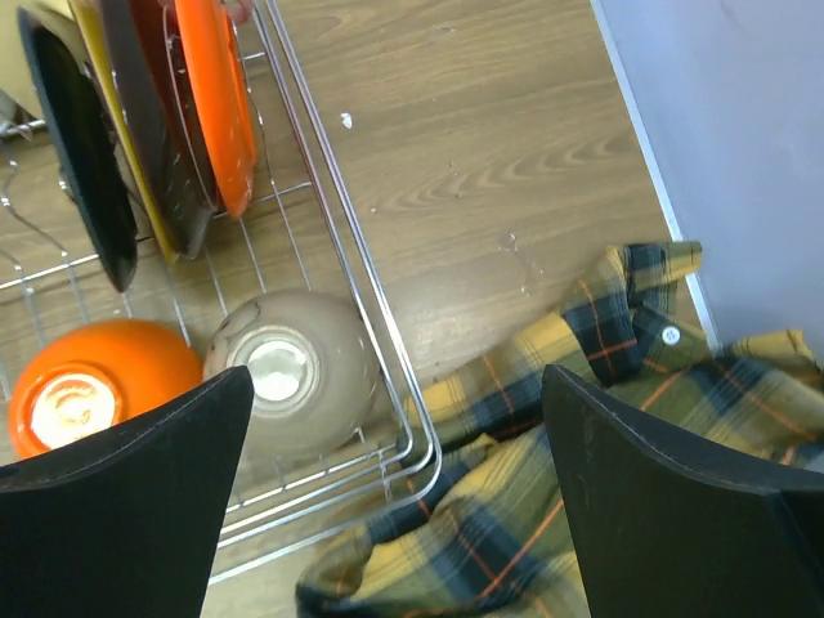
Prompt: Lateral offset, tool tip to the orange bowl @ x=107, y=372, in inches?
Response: 6.6 in to the left

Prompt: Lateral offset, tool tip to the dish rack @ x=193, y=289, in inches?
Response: 6.1 in to the left

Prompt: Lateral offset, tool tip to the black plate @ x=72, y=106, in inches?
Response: 6.3 in to the left

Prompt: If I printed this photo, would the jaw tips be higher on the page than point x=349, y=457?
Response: yes

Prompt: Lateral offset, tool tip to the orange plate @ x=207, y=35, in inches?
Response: 3.6 in to the left

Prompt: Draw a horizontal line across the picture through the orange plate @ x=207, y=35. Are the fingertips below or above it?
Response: below

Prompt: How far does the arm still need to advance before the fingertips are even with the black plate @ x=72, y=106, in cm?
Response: about 15.3 cm

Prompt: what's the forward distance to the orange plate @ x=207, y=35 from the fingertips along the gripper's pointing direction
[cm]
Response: about 17.5 cm

